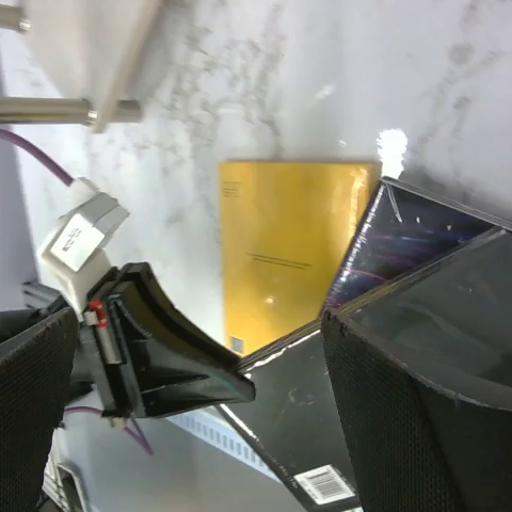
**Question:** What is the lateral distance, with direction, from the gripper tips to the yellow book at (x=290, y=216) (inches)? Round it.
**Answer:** Maybe 3 in right.

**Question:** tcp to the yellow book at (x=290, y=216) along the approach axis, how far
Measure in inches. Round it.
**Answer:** The yellow book at (x=290, y=216) is 7 in ahead.

